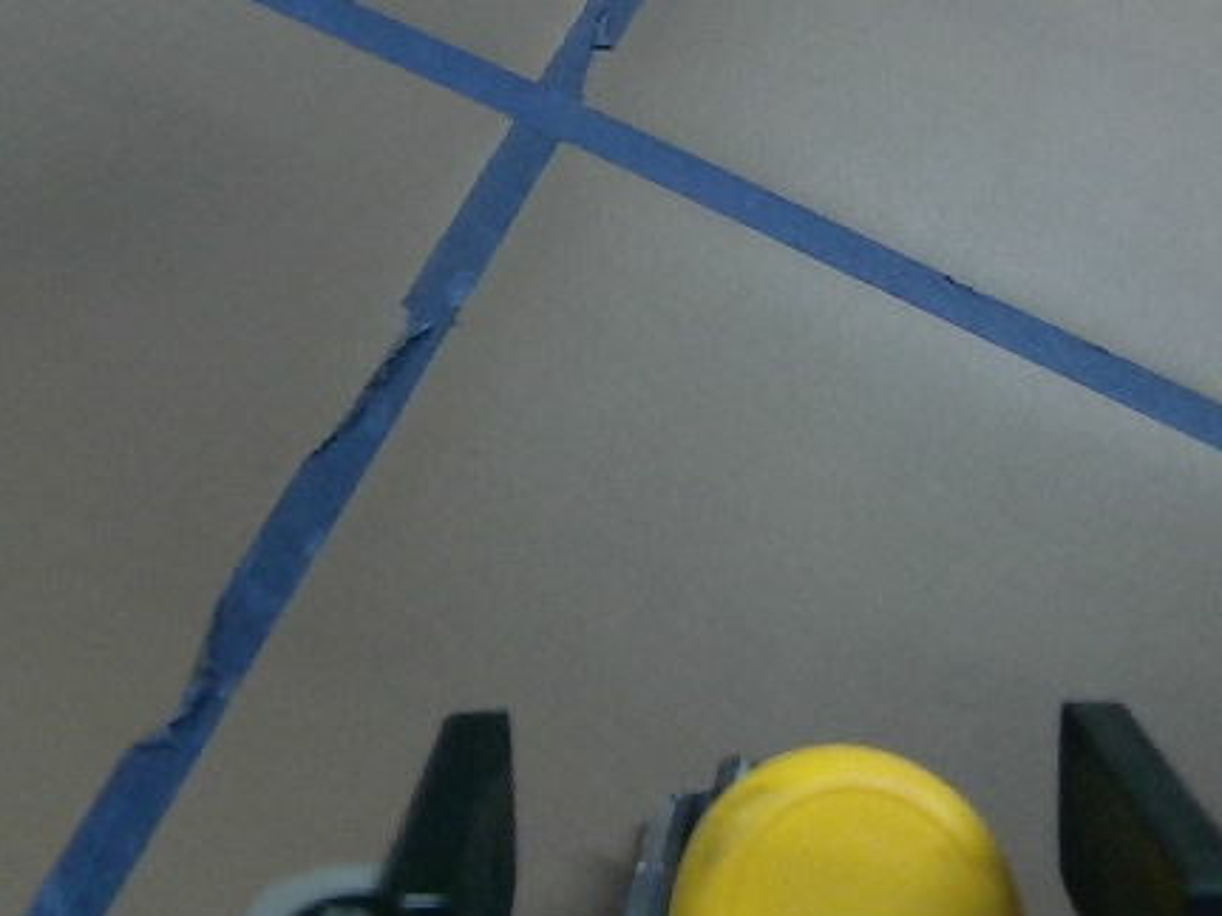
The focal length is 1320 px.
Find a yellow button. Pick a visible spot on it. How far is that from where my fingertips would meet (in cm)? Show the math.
Where the fingertips would meet: at (780, 770), depth ≈ 16.0 cm
Yellow button: at (846, 863), depth ≈ 13.4 cm
Forward = object depth - fingertip depth = 13.4 - 16.0 = -2.6 cm
Right of the fingertips ≈ 0.5 cm
Down from the fingertips ≈ 0.0 cm
Total distance = sqrt(forward^2 + right^2 + down^2) = sqrt((-2.6)^2 + 0.5^2 + 0.0^2) = 2.6 cm
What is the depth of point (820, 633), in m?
0.228
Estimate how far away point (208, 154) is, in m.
0.247
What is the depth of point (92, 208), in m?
0.238
